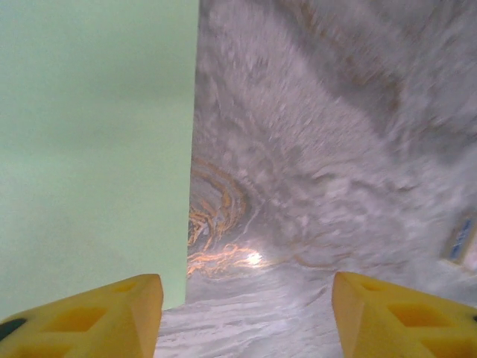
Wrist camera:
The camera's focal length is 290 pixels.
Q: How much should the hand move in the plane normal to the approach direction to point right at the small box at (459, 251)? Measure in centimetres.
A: In the gripper's own frame, pointing the fingers straight at the small box at (459, 251) calls for a shift of 22.7 centimetres right and 12.9 centimetres down.
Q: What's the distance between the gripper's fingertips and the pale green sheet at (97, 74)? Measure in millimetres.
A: The pale green sheet at (97, 74) is 119 millimetres away.
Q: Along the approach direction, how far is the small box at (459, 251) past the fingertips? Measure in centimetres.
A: Looks like 17.7 centimetres.
